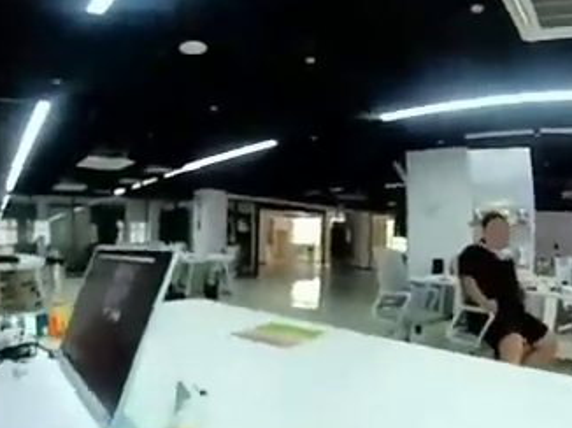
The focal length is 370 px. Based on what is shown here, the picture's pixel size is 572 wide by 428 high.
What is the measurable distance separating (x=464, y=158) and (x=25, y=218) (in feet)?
19.872

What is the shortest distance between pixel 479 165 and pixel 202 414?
4045 mm

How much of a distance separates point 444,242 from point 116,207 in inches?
174.23

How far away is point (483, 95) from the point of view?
3.116 m

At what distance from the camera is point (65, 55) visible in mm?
2555

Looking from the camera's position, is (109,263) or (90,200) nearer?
(109,263)

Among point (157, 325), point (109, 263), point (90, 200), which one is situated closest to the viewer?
point (109, 263)

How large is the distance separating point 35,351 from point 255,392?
48.7 centimetres

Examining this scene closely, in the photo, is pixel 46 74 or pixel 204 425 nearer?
pixel 204 425

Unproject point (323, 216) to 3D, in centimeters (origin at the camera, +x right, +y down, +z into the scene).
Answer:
(50.9, 2.7, 498.8)

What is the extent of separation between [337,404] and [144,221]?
15.134ft

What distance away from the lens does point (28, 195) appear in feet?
14.052

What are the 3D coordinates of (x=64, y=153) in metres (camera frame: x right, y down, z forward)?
(-2.936, -0.945, 4.360)

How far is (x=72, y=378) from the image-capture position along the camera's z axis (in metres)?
0.477

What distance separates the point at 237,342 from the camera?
874 millimetres

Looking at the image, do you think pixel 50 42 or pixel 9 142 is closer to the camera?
pixel 50 42

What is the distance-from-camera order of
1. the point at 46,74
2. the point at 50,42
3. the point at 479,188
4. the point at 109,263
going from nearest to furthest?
the point at 109,263 → the point at 50,42 → the point at 46,74 → the point at 479,188

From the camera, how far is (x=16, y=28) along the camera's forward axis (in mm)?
2025

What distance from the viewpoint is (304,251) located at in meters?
4.948

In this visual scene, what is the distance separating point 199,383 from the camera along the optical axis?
58.9 centimetres

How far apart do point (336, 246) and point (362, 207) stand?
2.176ft

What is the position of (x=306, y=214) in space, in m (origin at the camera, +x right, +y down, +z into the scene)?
(0.273, 0.008, 5.010)

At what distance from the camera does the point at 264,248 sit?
4.884 meters
